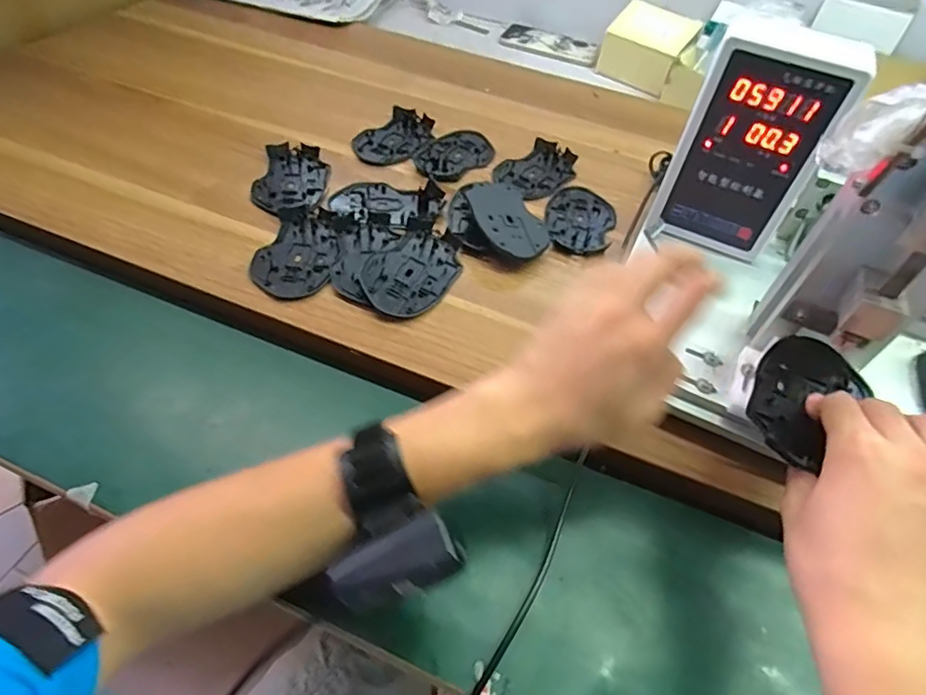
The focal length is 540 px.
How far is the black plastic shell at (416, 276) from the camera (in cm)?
49.5
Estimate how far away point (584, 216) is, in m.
0.569
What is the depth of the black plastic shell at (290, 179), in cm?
57.3
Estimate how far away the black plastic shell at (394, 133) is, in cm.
64.6
